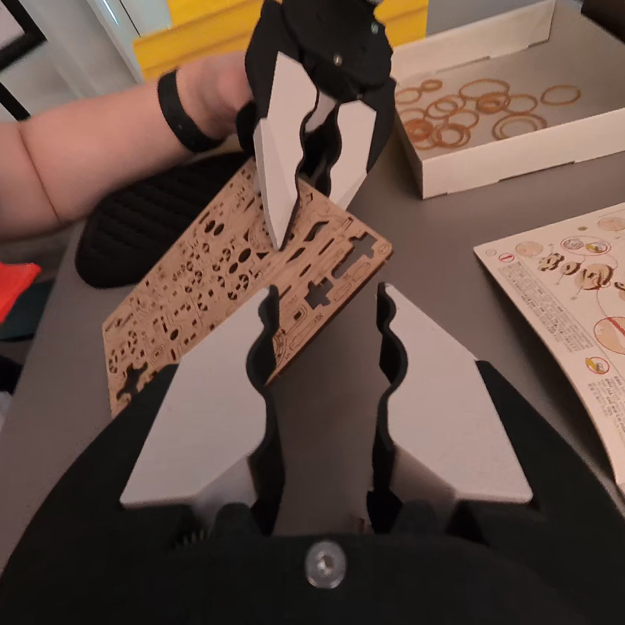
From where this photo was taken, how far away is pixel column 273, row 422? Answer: 7.7 cm
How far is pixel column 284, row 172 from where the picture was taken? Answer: 18.2 cm
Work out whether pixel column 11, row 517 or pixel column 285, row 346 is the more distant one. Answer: Pixel column 11, row 517
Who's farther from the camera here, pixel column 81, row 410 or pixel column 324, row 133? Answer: Pixel column 81, row 410
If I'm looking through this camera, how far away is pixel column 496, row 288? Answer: 21.1 cm
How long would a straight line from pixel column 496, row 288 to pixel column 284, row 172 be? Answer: 14.3 cm
